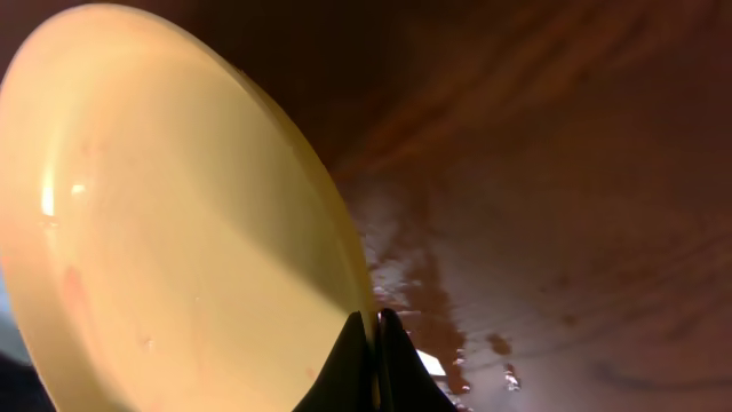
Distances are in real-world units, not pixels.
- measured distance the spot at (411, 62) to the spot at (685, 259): 21.3 cm.
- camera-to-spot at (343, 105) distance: 24.8 cm.
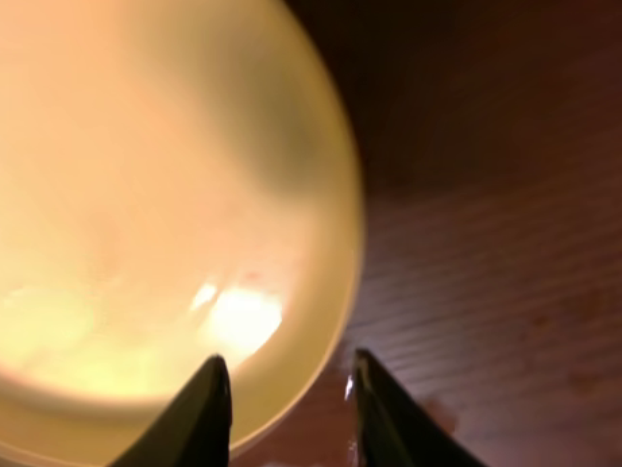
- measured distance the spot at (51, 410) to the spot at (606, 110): 20.5 cm.
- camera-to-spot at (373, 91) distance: 12.4 cm.
